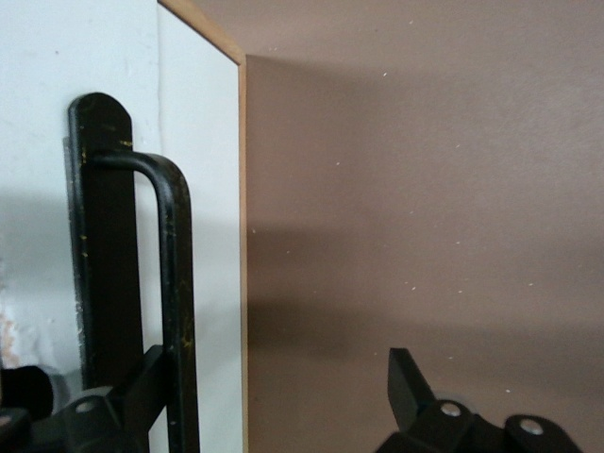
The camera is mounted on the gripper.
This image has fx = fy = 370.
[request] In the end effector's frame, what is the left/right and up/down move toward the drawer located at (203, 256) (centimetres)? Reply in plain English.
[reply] The in-plane displacement from the gripper axis to the drawer located at (203, 256) amounts to 5.5 cm to the left and 3.9 cm up.
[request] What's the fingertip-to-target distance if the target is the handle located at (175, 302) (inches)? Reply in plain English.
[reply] Measured at the fingertips, my distance to the handle located at (175, 302) is 2.4 in.
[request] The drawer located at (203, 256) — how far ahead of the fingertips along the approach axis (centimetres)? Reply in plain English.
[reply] Depth-wise, along the approach, the drawer located at (203, 256) lies in front of the fingers by 7.5 cm.
